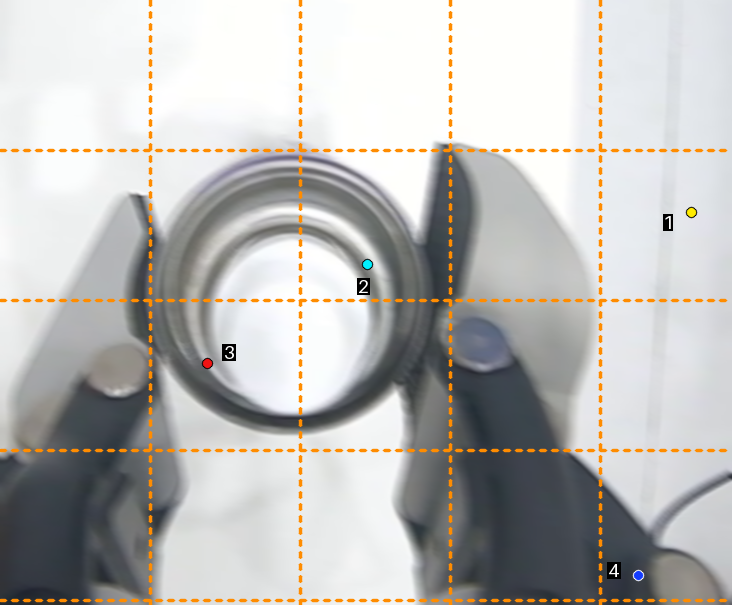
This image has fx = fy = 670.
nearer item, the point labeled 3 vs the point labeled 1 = the point labeled 3
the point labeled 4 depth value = 7.8 cm
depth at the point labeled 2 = 10.1 cm
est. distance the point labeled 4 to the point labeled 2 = 4.9 cm
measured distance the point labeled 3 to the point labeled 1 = 95.5 cm
